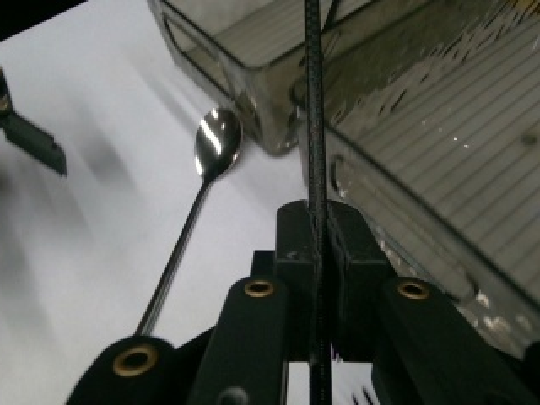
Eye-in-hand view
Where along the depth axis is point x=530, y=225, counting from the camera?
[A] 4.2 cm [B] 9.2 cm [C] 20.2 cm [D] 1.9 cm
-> C
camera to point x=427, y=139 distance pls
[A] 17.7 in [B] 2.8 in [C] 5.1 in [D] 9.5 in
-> D
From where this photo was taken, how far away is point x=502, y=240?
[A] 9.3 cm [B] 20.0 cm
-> B
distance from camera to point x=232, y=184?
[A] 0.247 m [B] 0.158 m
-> A
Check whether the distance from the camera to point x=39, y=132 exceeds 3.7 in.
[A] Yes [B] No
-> A
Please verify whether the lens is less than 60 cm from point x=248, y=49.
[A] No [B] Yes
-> B
